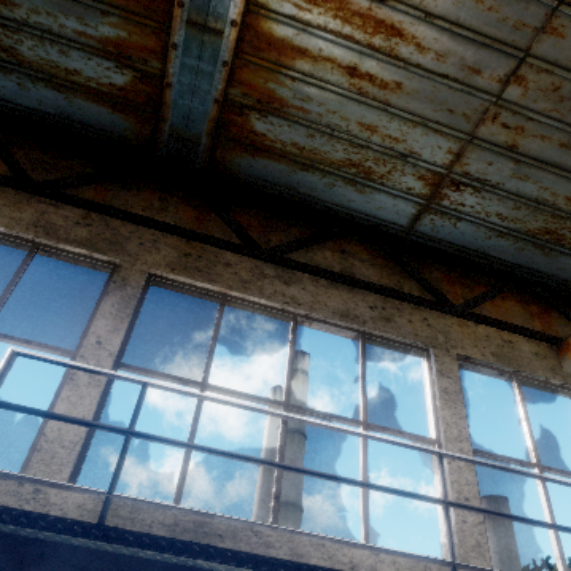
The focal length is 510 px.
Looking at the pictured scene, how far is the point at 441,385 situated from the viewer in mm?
6303

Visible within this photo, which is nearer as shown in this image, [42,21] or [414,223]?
[42,21]

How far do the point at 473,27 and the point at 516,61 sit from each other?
67 cm

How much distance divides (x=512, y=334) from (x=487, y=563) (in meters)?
3.36

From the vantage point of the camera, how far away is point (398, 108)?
21.3 ft

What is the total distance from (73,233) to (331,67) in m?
3.70

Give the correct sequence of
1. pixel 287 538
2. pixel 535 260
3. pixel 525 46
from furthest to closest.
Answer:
pixel 535 260
pixel 525 46
pixel 287 538

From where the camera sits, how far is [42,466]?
4.35 meters

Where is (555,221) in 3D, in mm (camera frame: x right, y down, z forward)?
(3974, -938, 7471)

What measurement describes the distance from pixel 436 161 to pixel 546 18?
6.62 feet

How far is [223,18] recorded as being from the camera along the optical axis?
5.96m

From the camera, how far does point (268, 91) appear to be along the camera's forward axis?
21.4ft

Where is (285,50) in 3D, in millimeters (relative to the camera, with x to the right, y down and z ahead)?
(4, -2833, 6138)

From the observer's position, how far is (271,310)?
638 centimetres

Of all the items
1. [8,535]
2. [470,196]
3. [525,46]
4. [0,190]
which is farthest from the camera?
[470,196]

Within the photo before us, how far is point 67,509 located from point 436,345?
4.69m

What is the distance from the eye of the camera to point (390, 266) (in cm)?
749

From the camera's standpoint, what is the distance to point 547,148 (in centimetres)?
666

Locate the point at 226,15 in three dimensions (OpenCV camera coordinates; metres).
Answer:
(-0.68, -3.14, 5.93)

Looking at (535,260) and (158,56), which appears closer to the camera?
(158,56)

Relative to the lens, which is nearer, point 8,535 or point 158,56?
point 8,535

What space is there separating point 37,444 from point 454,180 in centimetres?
603

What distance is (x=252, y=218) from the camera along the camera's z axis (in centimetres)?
724
